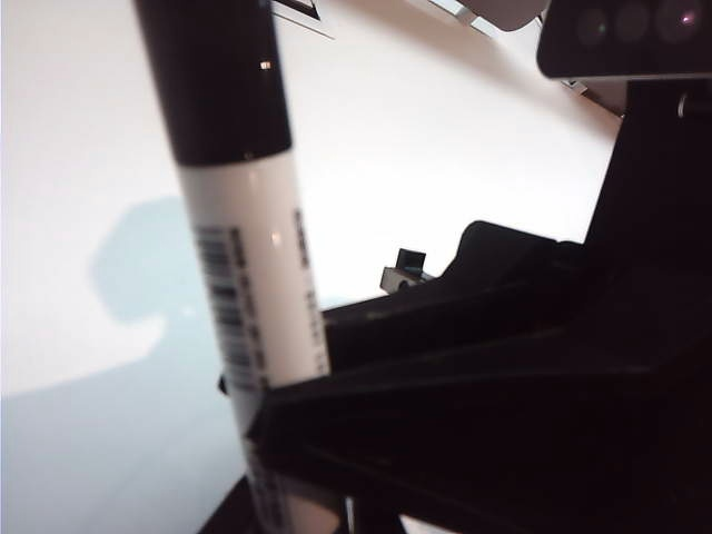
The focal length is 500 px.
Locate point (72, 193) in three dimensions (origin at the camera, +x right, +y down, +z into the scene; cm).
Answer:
(-11.8, -3.0, 20.4)

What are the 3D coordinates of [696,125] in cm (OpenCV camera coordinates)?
(7.8, -3.4, 11.9)

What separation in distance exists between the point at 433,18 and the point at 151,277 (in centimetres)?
53.6

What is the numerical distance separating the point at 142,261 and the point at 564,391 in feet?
0.585

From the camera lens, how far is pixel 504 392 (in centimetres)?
8.5

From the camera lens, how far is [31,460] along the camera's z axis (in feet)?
0.507

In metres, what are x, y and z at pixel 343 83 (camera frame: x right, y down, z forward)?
(-0.017, -0.143, 0.394)

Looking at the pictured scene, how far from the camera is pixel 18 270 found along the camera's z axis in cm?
17.7

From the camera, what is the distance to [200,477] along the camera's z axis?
7.28 inches

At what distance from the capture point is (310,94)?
358 mm

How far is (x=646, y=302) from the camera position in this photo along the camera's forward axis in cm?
9.2

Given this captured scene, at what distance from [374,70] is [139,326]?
12.87 inches

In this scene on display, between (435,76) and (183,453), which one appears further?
(435,76)

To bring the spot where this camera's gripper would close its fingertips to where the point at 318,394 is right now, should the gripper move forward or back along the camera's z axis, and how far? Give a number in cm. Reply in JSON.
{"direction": "back", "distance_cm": 2.0}

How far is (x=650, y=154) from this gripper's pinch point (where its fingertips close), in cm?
11.1

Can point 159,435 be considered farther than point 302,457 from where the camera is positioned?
Yes

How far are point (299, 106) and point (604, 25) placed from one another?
0.809 feet

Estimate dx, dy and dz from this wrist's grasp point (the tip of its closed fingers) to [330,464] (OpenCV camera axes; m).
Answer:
(0.004, -0.007, -0.016)

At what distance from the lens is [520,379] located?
85 millimetres

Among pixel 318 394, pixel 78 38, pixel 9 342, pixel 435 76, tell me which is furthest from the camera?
pixel 435 76

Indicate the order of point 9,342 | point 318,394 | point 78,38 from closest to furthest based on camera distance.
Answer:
1. point 318,394
2. point 9,342
3. point 78,38

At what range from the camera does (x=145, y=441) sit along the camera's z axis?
7.03 inches

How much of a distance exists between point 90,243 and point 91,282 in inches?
0.68

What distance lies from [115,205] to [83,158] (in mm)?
24

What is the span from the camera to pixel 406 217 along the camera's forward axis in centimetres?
36.4

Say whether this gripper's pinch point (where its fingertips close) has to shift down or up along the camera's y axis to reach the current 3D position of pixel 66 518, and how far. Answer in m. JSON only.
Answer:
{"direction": "down", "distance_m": 0.038}
